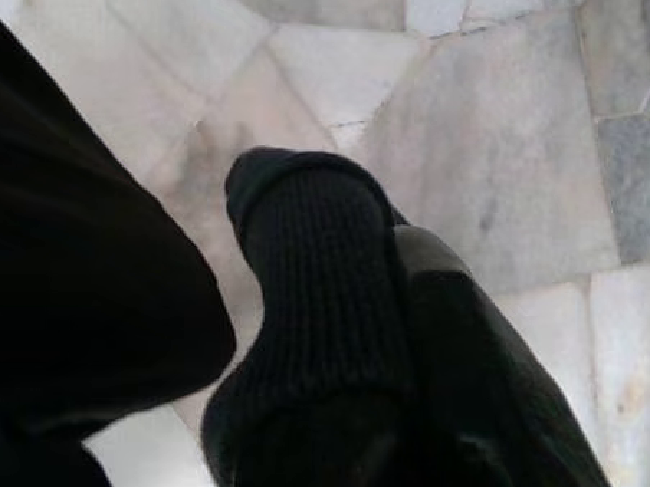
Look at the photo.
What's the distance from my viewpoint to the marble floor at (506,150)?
about 27.4 inches

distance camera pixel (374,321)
about 2.4 inches

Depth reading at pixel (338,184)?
about 3.1 inches

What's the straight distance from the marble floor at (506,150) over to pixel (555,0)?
about 7.9 inches

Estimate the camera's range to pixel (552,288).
about 26.5 inches

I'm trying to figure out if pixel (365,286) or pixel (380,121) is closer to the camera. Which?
pixel (365,286)

